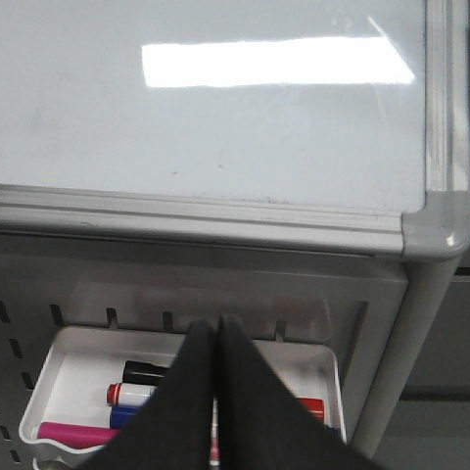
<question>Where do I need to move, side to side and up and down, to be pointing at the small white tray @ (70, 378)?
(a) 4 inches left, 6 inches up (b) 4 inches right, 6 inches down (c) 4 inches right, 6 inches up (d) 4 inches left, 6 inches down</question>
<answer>d</answer>
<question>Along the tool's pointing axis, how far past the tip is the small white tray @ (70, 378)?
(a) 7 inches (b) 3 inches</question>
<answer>a</answer>
